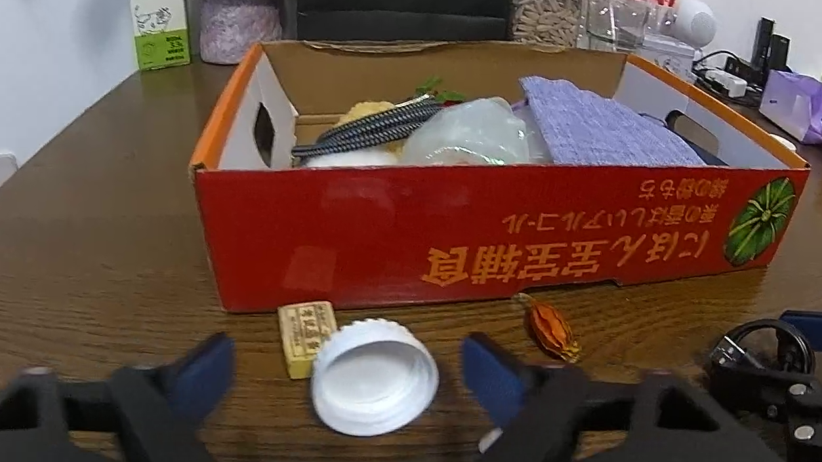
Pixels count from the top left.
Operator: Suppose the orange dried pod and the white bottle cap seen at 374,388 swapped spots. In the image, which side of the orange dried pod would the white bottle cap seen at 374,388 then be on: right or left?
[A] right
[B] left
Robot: [A] right
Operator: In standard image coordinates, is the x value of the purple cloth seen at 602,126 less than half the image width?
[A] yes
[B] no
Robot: [B] no
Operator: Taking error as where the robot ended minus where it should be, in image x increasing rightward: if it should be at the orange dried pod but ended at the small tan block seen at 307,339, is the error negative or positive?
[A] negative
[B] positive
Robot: [A] negative
